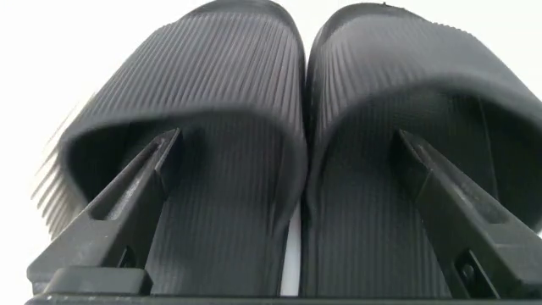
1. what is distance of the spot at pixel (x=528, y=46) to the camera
About 200 mm
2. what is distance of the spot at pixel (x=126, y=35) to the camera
About 200 mm
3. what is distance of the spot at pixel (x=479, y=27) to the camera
About 208 mm
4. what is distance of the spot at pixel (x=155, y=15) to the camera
About 209 mm
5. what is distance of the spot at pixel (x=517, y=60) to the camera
About 196 mm
